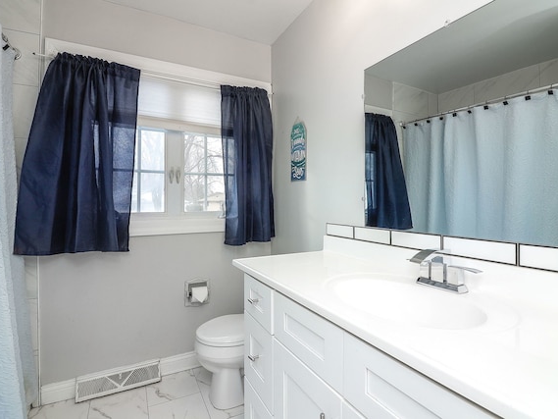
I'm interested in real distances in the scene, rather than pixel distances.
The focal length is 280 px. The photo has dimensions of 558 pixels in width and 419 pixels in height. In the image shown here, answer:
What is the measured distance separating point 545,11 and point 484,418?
103cm

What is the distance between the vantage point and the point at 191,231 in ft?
6.56

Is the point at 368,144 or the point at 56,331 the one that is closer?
the point at 368,144

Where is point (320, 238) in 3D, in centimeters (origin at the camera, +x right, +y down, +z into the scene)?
(25, 18, 168)

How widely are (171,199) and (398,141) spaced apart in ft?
4.92

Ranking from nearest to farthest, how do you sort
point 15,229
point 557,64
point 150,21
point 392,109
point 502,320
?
point 502,320 → point 557,64 → point 392,109 → point 15,229 → point 150,21

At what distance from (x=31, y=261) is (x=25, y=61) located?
112 centimetres

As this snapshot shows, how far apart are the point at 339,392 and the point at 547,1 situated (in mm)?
1172

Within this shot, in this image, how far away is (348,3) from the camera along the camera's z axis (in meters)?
1.42

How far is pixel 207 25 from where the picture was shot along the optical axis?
201 cm

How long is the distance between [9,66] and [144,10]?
83 centimetres

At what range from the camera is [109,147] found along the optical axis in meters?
1.69

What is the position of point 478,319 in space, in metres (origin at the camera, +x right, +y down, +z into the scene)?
(0.49, 0.27, 0.67)

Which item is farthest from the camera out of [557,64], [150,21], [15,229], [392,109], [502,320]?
[150,21]

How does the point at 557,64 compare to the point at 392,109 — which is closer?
the point at 557,64

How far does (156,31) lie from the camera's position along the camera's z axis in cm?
192

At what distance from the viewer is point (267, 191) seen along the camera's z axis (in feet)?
6.77

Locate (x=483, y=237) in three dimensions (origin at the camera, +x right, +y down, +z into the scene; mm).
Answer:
(646, 89, 855)

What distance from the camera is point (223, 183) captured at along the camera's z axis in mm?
2092

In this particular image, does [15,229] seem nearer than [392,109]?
No

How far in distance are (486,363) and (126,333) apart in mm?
2009

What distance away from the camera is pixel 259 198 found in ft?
6.67

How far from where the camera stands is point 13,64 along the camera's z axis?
1.60m
